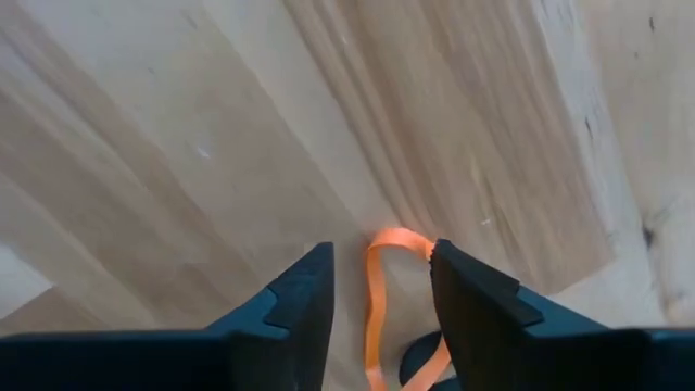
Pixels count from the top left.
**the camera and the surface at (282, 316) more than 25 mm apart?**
Yes.

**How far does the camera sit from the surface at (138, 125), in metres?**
Approx. 0.095 m.

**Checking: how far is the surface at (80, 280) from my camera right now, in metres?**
Approx. 0.109 m.

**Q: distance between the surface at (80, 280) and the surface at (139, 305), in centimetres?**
Approx. 1.9 cm.

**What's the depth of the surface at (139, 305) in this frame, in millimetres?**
Approx. 115 mm.

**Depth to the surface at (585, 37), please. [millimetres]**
Approx. 104 mm.

